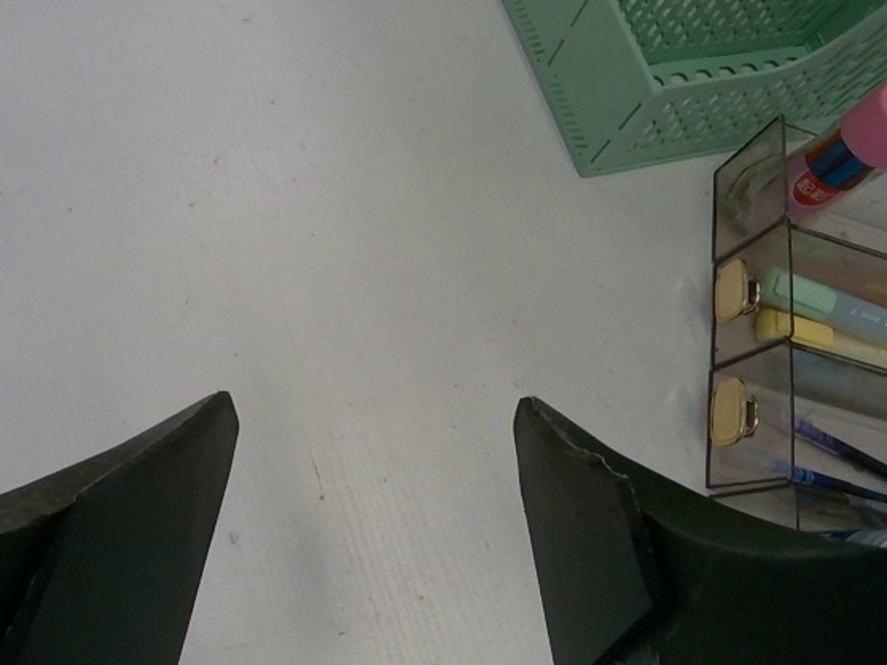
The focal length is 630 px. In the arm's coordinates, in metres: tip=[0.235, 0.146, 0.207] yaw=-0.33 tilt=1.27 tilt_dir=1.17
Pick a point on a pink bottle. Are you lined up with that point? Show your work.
Pink bottle: pixel (868, 143)
Where the gripper would land if it went straight down: (301, 504)
Offset right in the picture ≈ 0.292 m
Offset up in the picture ≈ 0.193 m
Picture right, in the arm's axes = (cos(yaw), sin(yaw)) = (cos(-0.33), sin(-0.33)) = (0.946, -0.324)
Picture up, in the arm's axes = (-sin(yaw), cos(yaw)) = (0.324, 0.946)
Move = offset right * picture right + offset up * picture up = 0.292 * (0.946, -0.324) + 0.193 * (0.324, 0.946) = (0.339, 0.088) m
New position = tip + move = (0.235, 0.146) + (0.339, 0.088) = (0.574, 0.234) m
Distance to move = sqrt(0.339^2 + 0.088^2) = 0.350 m
Lined up (within 0.02 m)? 0.350 >= 0.02, so no
